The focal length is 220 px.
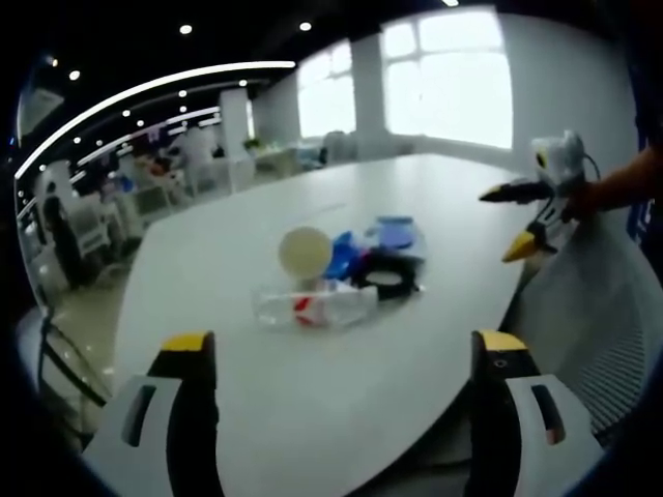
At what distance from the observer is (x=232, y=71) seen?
347.6 cm

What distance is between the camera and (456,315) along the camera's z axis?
28.6 cm

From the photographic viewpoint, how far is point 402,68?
2.155 m

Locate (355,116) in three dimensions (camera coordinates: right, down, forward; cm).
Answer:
(24.2, -199.1, 303.7)

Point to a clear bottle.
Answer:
(316, 307)

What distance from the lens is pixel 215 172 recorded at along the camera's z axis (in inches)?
77.63

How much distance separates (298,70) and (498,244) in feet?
16.633

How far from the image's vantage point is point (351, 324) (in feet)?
0.973

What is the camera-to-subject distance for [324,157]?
2.598m

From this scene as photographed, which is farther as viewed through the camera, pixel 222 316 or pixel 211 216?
pixel 211 216

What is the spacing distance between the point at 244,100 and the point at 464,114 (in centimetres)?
508.7

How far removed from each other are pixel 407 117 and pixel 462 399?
3.046 metres

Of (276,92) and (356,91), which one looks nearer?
(356,91)

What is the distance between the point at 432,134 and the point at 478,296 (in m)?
2.649

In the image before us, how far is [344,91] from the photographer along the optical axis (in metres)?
3.114

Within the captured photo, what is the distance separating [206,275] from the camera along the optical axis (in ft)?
1.360

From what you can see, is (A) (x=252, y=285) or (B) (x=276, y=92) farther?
(B) (x=276, y=92)

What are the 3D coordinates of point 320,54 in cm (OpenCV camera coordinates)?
(-38.0, -364.6, 306.0)
